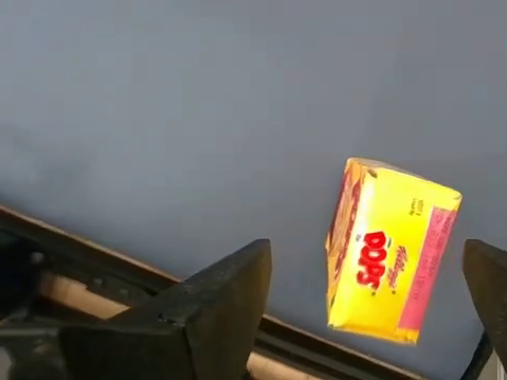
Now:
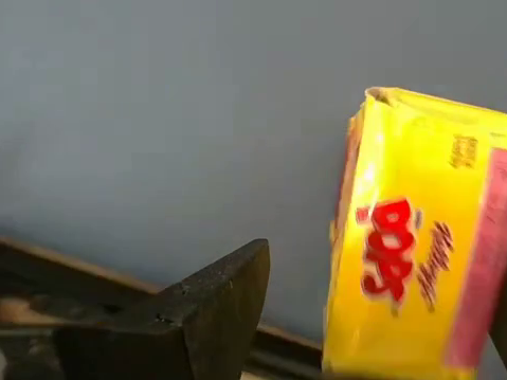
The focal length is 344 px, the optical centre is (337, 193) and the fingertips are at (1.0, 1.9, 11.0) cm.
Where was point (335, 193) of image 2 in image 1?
[331, 212]
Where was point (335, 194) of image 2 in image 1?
[331, 213]
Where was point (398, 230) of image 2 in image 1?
[378, 248]
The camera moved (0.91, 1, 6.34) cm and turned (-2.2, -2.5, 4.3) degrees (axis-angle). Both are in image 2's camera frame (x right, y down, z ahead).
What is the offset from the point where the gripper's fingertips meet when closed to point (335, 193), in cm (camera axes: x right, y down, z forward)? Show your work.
Match in image 1: (331, 212)
Lens distortion: small
Without the rotation = (331, 212) rotated by (2.2, 2.5, -4.3) degrees = (347, 199)
Disparity in x = 347 - 335 = 12 px
Pixels from centre = 347 - 337 = 10 px
Depth = (focal length * move right - pixels from centre * move ahead) / disparity = (344 * 0.91 - 10 * 6.34) / 12 = (313.04 - 63.4) / 12 = 249.64 / 12 = 20.8 cm
Right of the camera = (x - centre x) * depth / focal length = (335 - 337) * 20.8 / 344 = -0.1 cm
Down from the camera = (y - centre y) * depth / focal length = (193 - 193) * 20.8 / 344 = 0.0 cm
Offset = (right, down, depth) - fingertips = (-0.1, 0.0, 20.8) - (1.0, 1.9, 11.0) = (-1.1, -1.9, 9.8) cm
Is that point where the fingertips would close? no
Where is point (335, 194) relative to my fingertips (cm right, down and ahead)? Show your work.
Match in image 1: (331, 213)
Lens distortion: small
Without the rotation = (331, 213) rotated by (2.2, 2.5, -4.3) degrees = (347, 200)
Disparity in x = 347 - 335 = 12 px
Pixels from centre = 347 - 337 = 10 px
Depth = (focal length * move right - pixels from centre * move ahead) / disparity = (344 * 0.91 - 10 * 6.34) / 12 = (313.04 - 63.4) / 12 = 249.64 / 12 = 20.8 cm
Right of the camera = (x - centre x) * depth / focal length = (335 - 337) * 20.8 / 344 = -0.1 cm
Down from the camera = (y - centre y) * depth / focal length = (194 - 193) * 20.8 / 344 = 0.1 cm
Offset = (right, down, depth) - fingertips = (-0.1, 0.1, 20.8) - (1.0, 1.9, 11.0) = (-1.1, -1.8, 9.8) cm
Is that point where the fingertips would close? no
